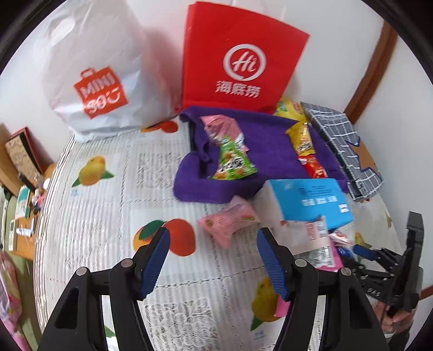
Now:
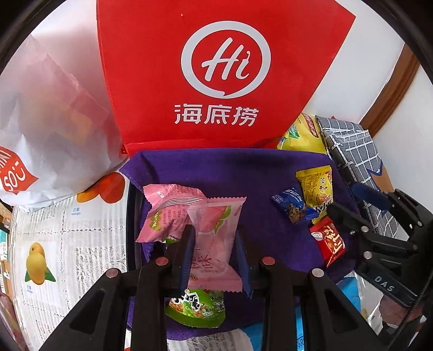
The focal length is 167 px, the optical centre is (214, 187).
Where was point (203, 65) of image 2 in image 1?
[233, 63]
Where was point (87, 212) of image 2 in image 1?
[151, 136]
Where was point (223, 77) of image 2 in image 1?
[242, 70]
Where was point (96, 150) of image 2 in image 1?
[165, 101]
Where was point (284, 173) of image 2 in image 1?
[278, 130]
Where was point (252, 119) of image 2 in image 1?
[256, 93]
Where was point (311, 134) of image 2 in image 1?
[297, 112]
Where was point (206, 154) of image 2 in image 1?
[231, 111]
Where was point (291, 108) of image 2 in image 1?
[277, 88]
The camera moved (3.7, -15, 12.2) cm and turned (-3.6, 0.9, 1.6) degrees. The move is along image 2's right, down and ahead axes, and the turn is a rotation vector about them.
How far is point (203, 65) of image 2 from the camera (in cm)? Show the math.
Match in image 1: (233, 63)
Lens distortion: too large to triangulate
Depth ≈ 11.8 cm
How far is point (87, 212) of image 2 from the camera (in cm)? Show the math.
Match in image 1: (151, 136)
Lens distortion: too large to triangulate
Depth ≈ 17.4 cm
